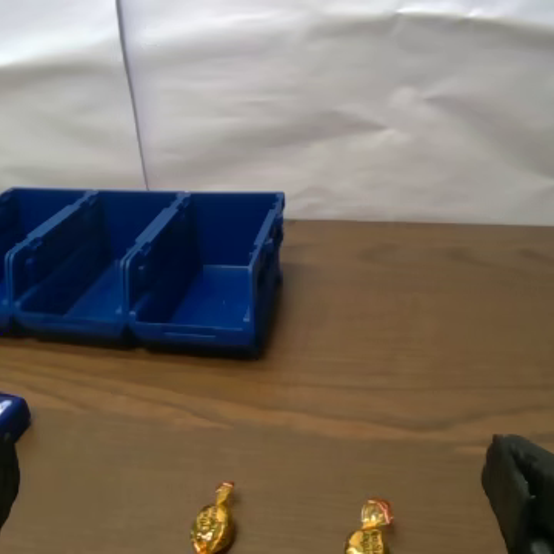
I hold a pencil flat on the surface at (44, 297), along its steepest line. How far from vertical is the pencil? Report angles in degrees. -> roughly 4 deg
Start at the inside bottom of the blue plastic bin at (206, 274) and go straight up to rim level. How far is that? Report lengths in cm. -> roughly 7.9 centimetres
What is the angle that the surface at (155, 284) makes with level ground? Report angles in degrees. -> roughly 84 deg
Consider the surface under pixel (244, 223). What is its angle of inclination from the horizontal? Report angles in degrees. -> roughly 85 deg
